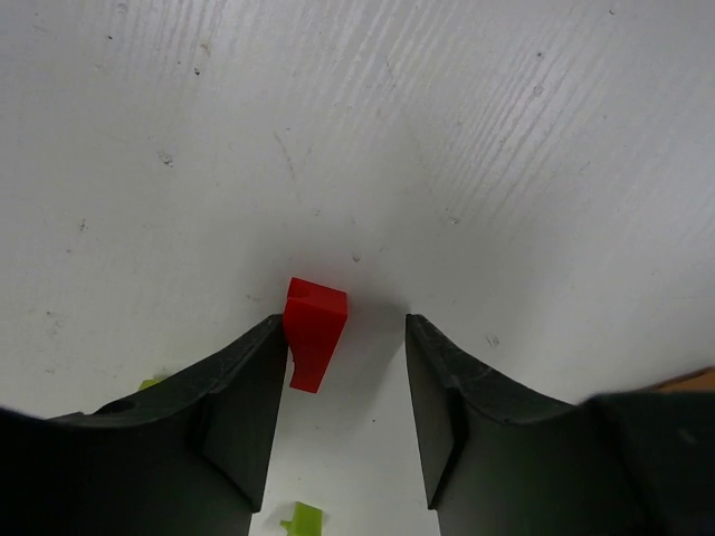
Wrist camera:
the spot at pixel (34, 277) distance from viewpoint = 138 mm
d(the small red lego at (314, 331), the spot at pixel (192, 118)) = 70 mm
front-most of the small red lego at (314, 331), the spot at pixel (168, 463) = The spot at pixel (168, 463)
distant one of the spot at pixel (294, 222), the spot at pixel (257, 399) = The spot at pixel (294, 222)
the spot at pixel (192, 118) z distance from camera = 121 mm
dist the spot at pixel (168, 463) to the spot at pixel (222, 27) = 105 mm
